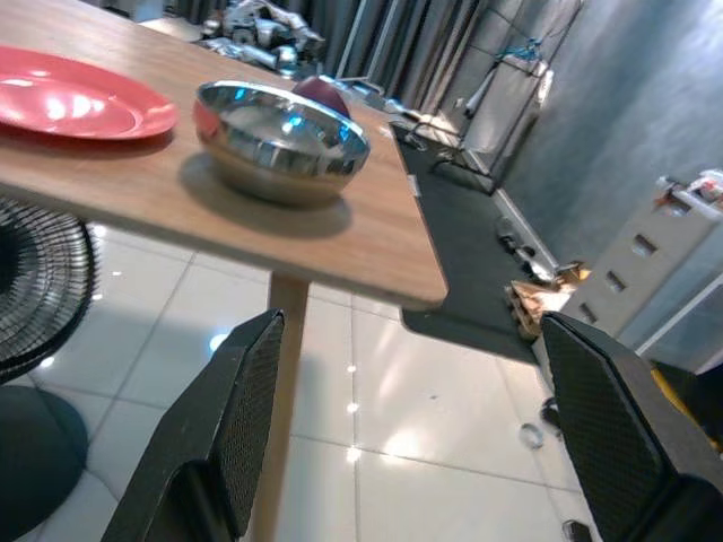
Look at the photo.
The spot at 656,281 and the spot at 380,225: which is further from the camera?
Probably the spot at 656,281.
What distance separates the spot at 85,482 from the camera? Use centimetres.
85.9 cm.
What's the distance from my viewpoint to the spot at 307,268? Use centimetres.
I'd estimate 35.5 cm.
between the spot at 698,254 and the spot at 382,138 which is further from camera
Farther: the spot at 698,254
